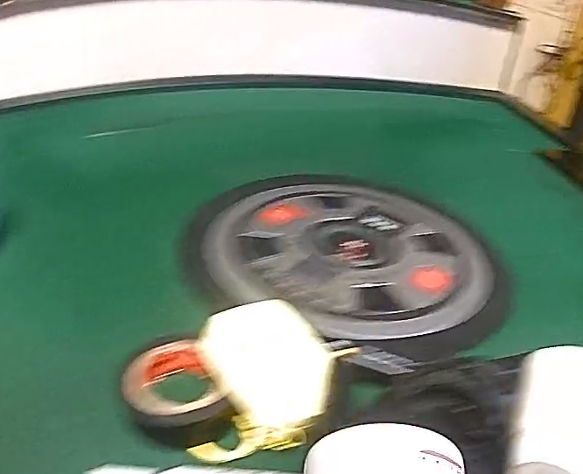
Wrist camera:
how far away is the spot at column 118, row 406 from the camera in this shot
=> 9.4 inches
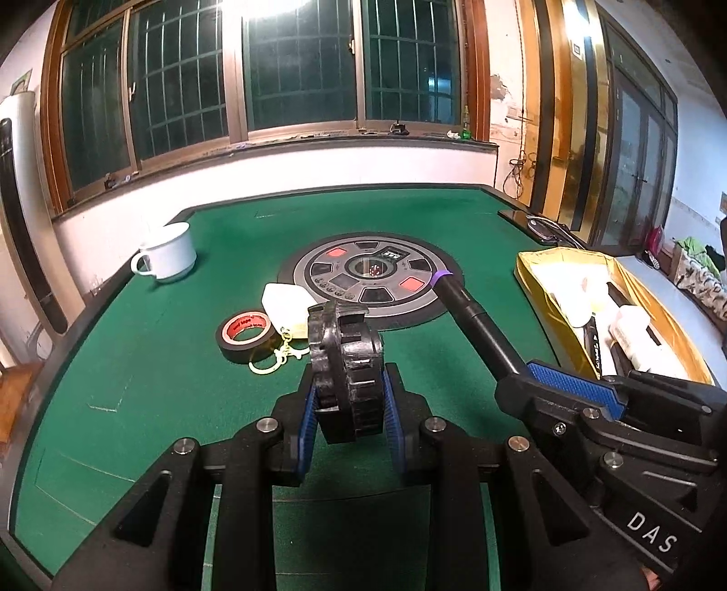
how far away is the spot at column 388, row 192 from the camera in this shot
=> 25.5 inches
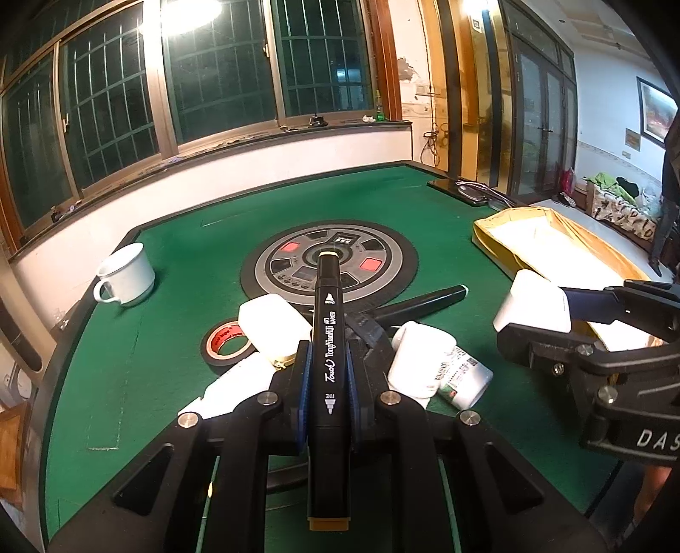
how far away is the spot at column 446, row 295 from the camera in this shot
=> 9.1 inches
